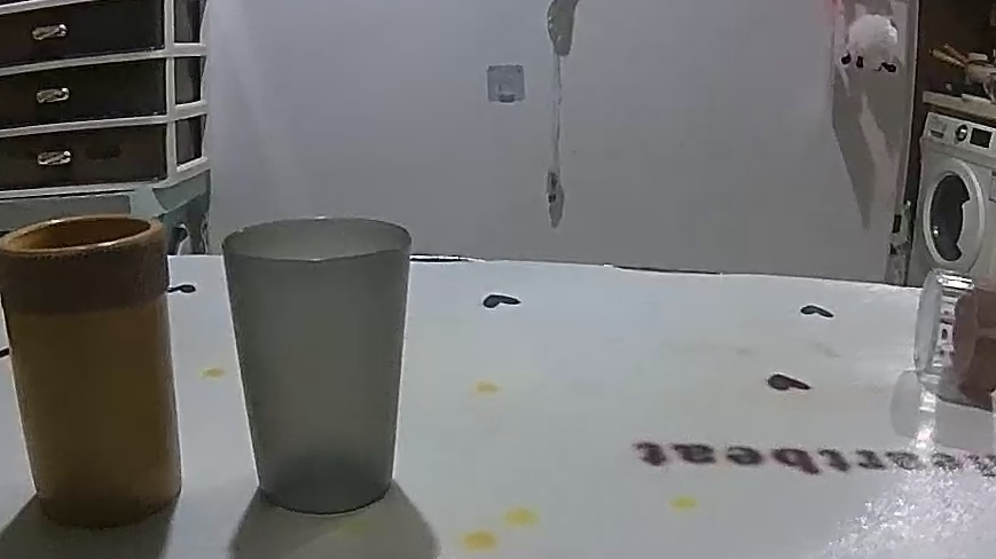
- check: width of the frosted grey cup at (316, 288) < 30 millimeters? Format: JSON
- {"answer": false}
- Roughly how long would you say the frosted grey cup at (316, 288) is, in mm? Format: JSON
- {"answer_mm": 124}
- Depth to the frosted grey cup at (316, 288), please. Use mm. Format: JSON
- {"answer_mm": 314}
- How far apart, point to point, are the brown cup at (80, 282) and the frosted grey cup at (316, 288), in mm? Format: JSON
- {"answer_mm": 90}
